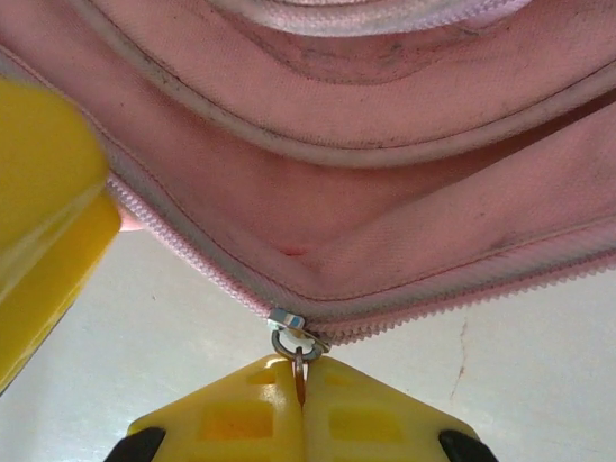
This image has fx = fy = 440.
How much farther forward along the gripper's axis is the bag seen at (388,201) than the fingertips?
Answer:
1.2 in along the approach axis.
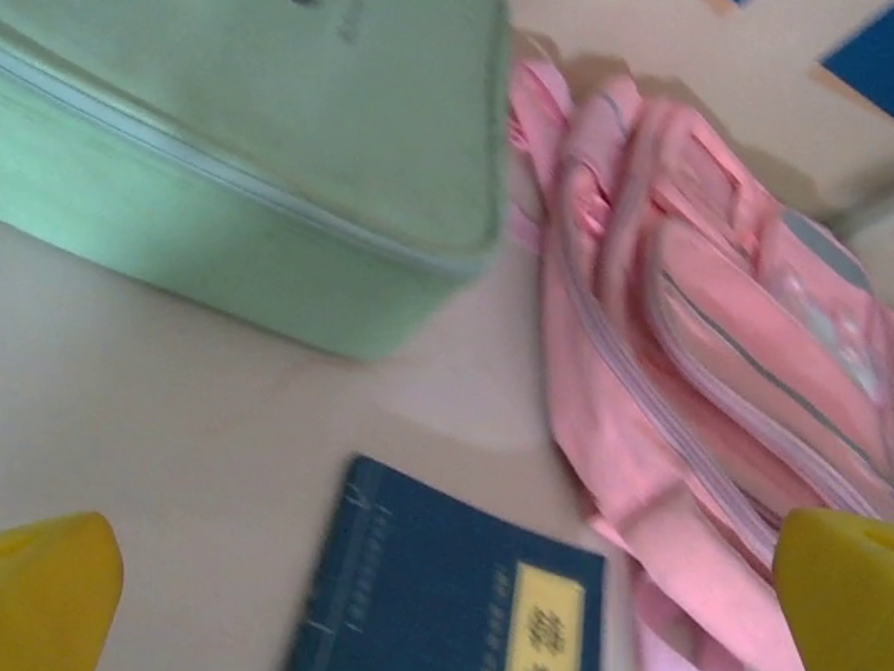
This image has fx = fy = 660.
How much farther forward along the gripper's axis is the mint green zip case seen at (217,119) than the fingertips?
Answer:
6.0 in along the approach axis.
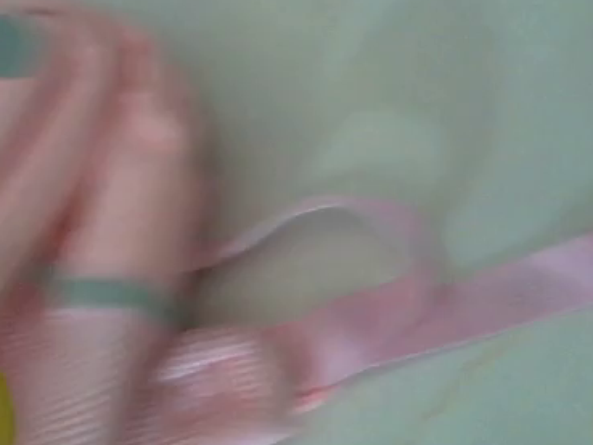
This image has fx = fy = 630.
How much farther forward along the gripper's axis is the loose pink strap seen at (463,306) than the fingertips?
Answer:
4.9 in along the approach axis.
